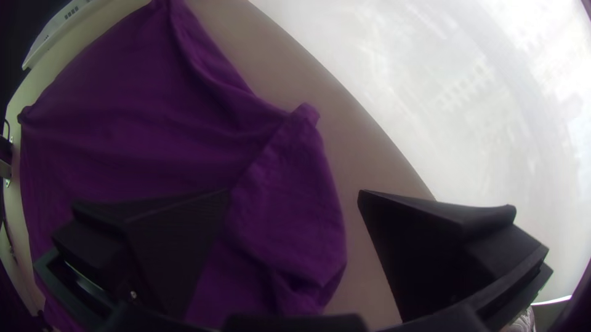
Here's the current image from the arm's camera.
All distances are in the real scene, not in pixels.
> Kindly provide the distance between the point at (x=288, y=62) and the point at (x=381, y=47). Roughly is fine.
23 cm
> From this vantage point, how far off is the point at (x=308, y=213)? Roughly is fine.
19 cm
> I need to know which of the point at (x=437, y=292) and the point at (x=125, y=74) is farther from the camera.
the point at (x=125, y=74)
> If I'm looking through this camera, how far away is the point at (x=288, y=62)? Roughly is fine.
29 cm
> Could you check which is nearer to the camera, the point at (x=160, y=40) or the point at (x=353, y=229)?
the point at (x=353, y=229)
> What's the depth to the point at (x=381, y=47)? Roughly is fine.
38 cm
